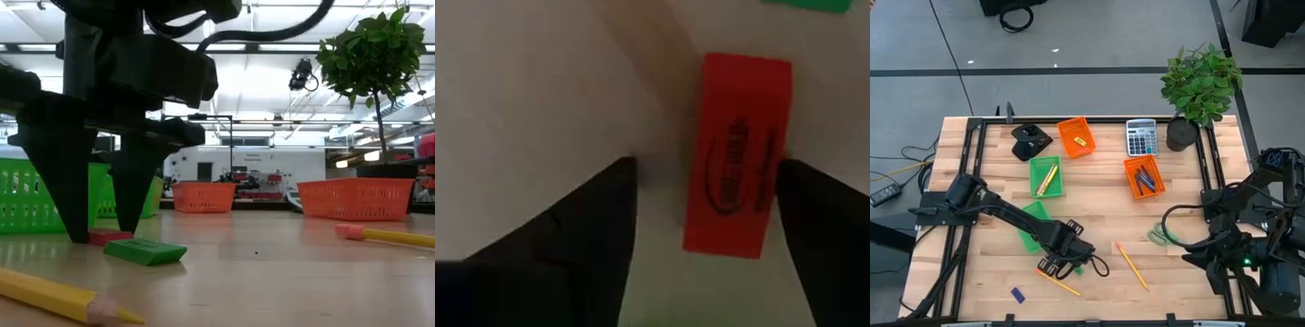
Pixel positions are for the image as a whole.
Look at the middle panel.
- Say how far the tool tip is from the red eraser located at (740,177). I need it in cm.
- 1.1cm.
